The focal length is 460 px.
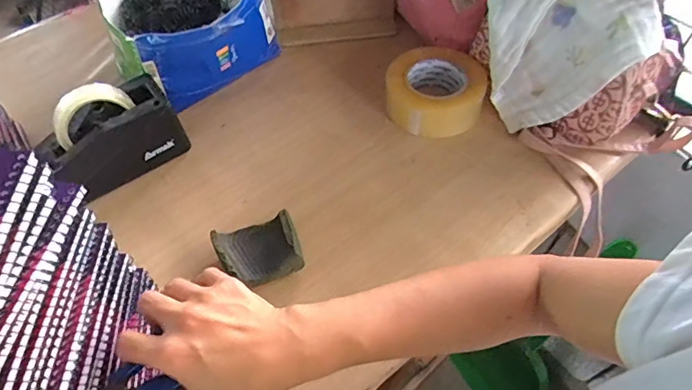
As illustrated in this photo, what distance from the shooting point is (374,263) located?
53.5cm

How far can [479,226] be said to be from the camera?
562 mm

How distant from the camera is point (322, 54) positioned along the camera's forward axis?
763 millimetres

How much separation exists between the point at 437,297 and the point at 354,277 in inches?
7.52

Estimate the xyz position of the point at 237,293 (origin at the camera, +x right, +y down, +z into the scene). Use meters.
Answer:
(-0.077, 0.070, 0.326)

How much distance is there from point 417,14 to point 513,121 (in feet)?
0.747

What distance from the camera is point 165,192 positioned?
595 mm

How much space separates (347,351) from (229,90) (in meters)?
0.510

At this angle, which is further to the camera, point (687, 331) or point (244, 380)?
point (244, 380)

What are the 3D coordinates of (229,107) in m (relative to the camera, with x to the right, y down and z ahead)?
(-0.177, -0.132, 0.694)

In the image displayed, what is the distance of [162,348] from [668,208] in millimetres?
798

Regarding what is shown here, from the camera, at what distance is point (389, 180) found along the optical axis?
1.982ft

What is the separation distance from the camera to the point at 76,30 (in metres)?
0.769

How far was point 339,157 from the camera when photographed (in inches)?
24.84

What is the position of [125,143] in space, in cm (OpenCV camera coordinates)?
(-27.4, -6.4, 56.7)

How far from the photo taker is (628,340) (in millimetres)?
285

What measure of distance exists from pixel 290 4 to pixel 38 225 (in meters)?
0.591

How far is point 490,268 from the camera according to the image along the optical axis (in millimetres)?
372

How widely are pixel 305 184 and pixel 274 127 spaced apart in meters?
0.123

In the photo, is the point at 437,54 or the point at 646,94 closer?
the point at 646,94

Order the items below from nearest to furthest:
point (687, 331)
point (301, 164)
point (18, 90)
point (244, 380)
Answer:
point (687, 331) → point (244, 380) → point (301, 164) → point (18, 90)

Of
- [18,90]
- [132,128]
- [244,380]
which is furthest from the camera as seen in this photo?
[18,90]

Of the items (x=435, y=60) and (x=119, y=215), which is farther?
(x=435, y=60)
